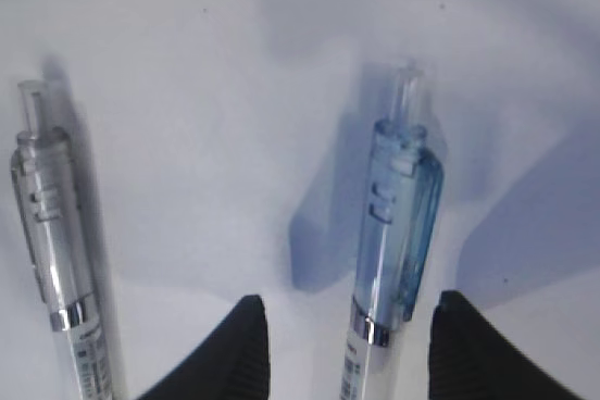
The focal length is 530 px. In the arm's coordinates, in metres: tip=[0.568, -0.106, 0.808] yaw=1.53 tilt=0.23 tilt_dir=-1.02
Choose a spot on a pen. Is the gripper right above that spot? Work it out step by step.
Pen: pixel (41, 158)
Spot straight below the gripper: (347, 299)
Error right in the picture: about -0.068 m
Error up in the picture: about 0.029 m
Picture right, in the arm's axes = (cos(yaw), sin(yaw)) = (cos(1.53), sin(1.53)) = (0.041, 0.999)
Picture up, in the arm's axes = (-sin(yaw), cos(yaw)) = (-0.999, 0.041)
Move = error right * picture right + error up * picture up = -0.068 * (0.041, 0.999) + 0.029 * (-0.999, 0.041) = (-0.032, -0.067) m
New position = tip + move = (0.568, -0.106) + (-0.032, -0.067) = (0.536, -0.173) m
Length of the move = sqrt((-0.032)^2 + (-0.067)^2) = 0.074 m
Lined up (within 0.02 m)? 0.074 >= 0.02, so no
